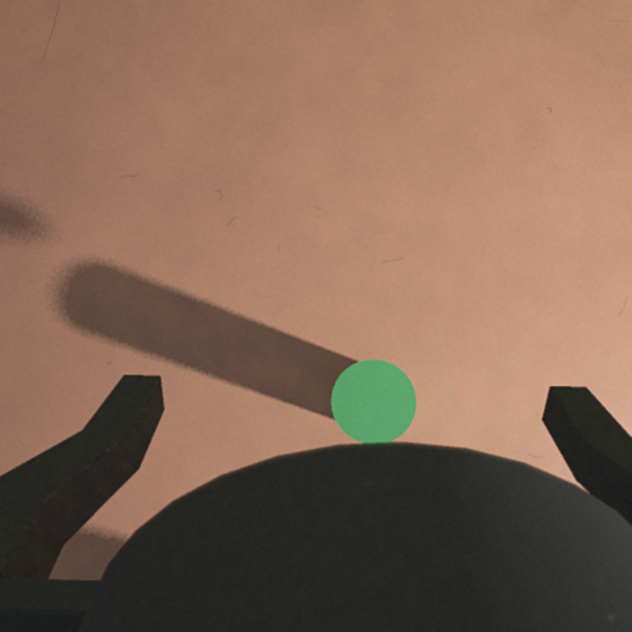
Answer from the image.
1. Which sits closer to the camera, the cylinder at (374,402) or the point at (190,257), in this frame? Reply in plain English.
The cylinder at (374,402) is the nearer one.
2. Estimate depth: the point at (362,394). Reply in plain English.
18.6 centimeters.
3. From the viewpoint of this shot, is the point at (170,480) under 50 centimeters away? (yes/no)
yes
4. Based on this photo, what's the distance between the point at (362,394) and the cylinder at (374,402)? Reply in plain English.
roughly 0.4 centimeters
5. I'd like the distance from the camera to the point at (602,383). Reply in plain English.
I'd say 24.9 centimeters.
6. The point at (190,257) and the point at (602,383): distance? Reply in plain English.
That's roughly 19.2 centimeters.
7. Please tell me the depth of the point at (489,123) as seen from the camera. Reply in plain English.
Its depth is about 26.7 centimeters.
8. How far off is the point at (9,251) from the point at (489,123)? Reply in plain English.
It's about 23.3 centimeters.
